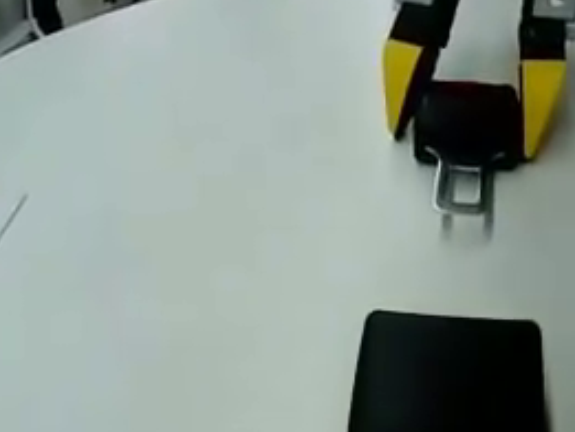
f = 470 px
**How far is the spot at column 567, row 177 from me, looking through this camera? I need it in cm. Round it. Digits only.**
19

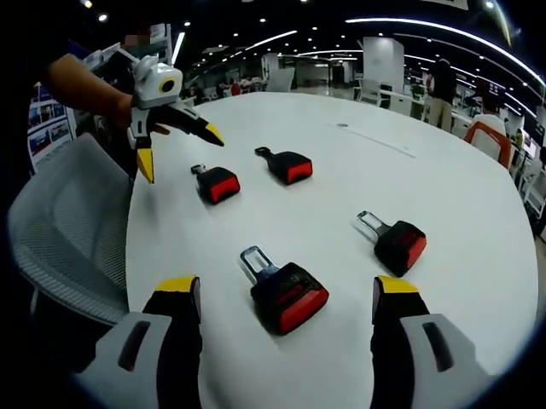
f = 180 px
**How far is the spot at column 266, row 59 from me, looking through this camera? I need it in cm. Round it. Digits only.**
463

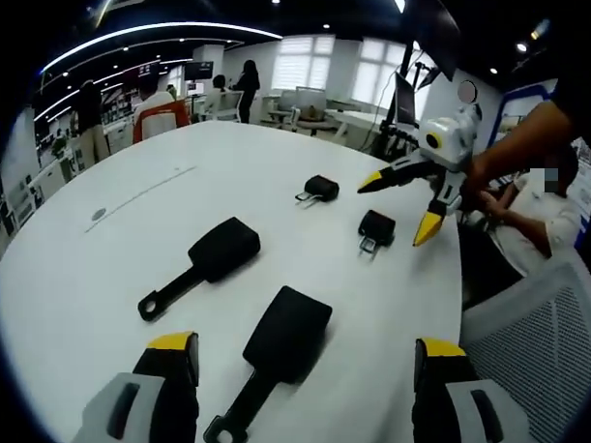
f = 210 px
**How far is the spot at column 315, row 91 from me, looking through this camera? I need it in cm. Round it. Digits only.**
287

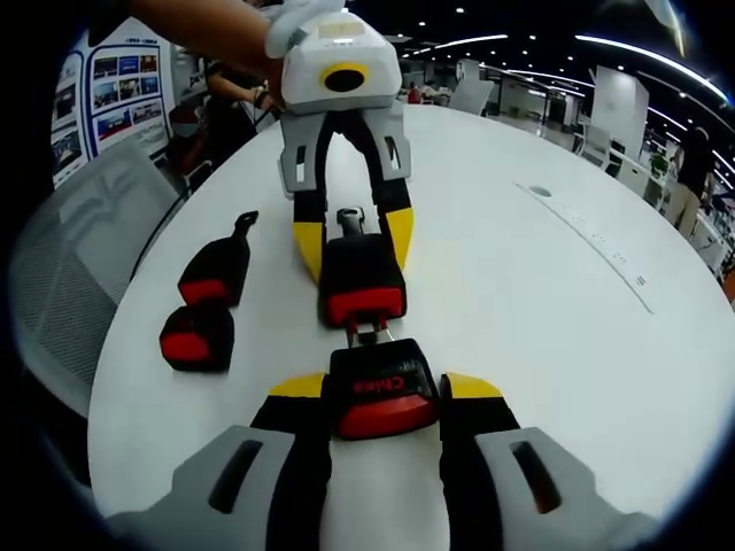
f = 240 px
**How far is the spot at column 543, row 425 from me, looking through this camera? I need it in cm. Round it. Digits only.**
9

